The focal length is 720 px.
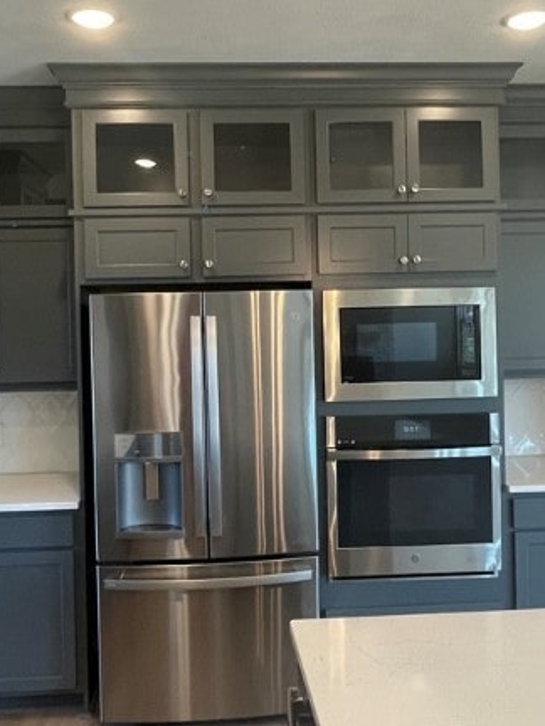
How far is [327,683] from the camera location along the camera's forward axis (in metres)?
1.35

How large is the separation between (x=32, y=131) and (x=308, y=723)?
2.56 meters

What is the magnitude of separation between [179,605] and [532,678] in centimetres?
174

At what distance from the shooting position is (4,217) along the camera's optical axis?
9.94ft

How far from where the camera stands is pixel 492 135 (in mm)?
2993

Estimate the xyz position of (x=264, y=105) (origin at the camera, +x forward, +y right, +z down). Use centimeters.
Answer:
(288, -3, -105)

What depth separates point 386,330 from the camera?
9.64 feet

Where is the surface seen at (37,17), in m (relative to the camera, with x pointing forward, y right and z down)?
(2.27, -0.76, -1.12)

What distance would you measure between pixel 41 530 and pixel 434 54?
2.42 meters

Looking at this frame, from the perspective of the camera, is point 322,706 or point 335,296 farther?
point 335,296

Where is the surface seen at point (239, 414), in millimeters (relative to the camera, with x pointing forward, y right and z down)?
(2820, -130, 195)

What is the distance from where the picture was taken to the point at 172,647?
285 centimetres

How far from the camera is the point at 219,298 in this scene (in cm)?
277

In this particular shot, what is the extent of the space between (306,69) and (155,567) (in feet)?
6.69

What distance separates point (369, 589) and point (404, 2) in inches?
85.6

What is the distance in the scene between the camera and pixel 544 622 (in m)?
1.63

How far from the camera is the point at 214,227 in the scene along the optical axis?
9.48 feet

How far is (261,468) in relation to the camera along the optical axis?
286cm

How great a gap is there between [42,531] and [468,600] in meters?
1.74

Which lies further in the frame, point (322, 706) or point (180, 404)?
point (180, 404)
